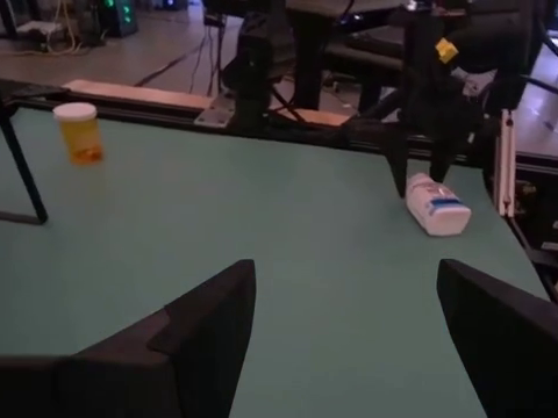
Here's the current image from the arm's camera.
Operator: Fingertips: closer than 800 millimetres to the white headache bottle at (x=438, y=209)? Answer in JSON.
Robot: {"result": true}
